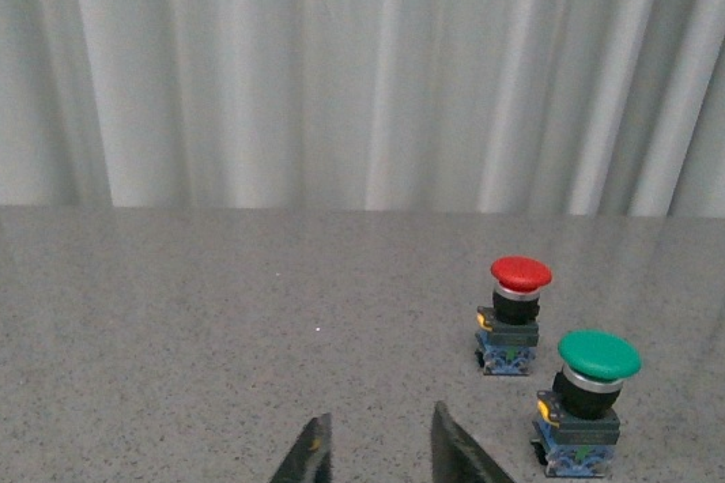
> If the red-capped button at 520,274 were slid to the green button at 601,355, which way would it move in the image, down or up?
Down
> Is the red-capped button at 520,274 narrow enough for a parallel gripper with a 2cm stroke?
No
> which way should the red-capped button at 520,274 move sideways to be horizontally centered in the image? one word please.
Left
